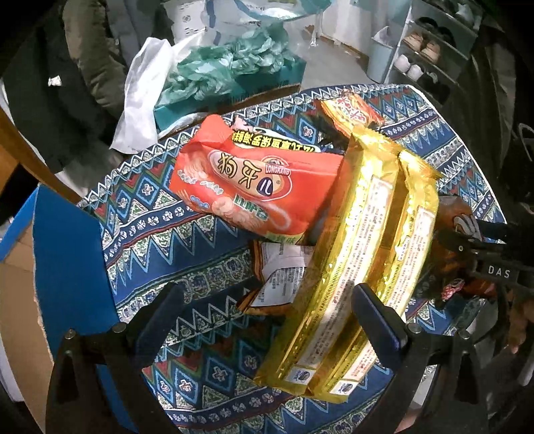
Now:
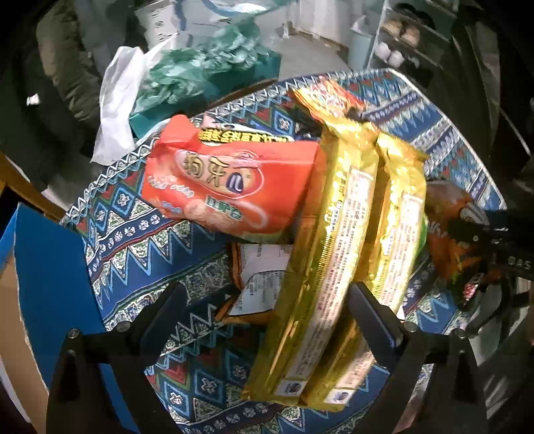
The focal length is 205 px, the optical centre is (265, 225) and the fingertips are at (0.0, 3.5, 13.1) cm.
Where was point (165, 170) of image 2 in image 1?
[196, 166]
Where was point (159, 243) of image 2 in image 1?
[182, 235]
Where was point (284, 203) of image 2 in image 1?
[307, 209]
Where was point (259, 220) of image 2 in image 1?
[283, 222]
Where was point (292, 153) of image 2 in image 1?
[318, 163]
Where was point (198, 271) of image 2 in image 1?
[219, 264]
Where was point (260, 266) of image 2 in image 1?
[282, 263]
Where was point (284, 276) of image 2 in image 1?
[304, 273]
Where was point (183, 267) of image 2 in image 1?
[204, 259]
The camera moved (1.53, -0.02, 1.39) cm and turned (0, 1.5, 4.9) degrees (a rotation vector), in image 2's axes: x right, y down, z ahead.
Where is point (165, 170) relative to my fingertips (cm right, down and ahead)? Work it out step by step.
In image 1: (196, 166)
Lens distortion: too large to triangulate
Estimated depth: about 15.5 cm
Right of the camera: about -8.5 cm
Down from the camera: about -4.7 cm
Offset = (right, down, depth) - fingertips = (-8.5, -4.7, 15.5) - (0.0, 3.5, 13.1) = (-8.5, -8.2, 2.4) cm
Between the fingers? no
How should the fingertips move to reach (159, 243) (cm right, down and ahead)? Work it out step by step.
In image 1: (182, 235)
Lens distortion: too large to triangulate
Estimated depth: about 18.0 cm
Right of the camera: about -10.4 cm
Down from the camera: about 1.8 cm
Offset = (right, down, depth) - fingertips = (-10.4, 1.8, 18.0) - (0.0, 3.5, 13.1) = (-10.4, -1.7, 4.9) cm
Between the fingers? no
